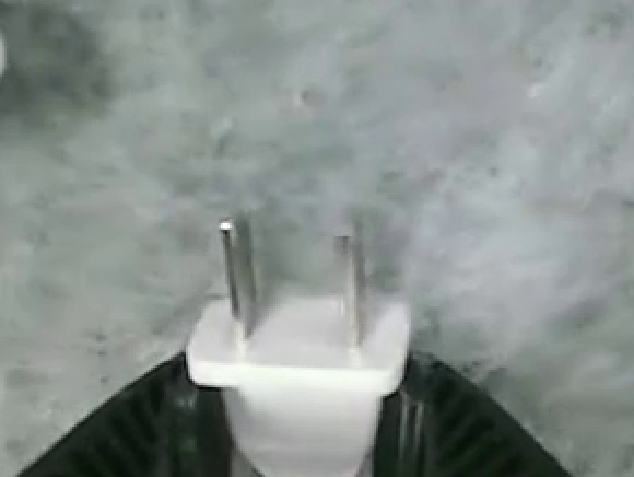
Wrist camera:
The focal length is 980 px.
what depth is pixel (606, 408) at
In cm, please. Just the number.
12.1
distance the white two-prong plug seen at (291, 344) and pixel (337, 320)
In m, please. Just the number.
0.006
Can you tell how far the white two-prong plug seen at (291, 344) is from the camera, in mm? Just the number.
112
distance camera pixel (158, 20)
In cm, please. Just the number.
9.9
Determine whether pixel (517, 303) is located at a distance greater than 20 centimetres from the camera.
no
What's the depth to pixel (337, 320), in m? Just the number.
0.113
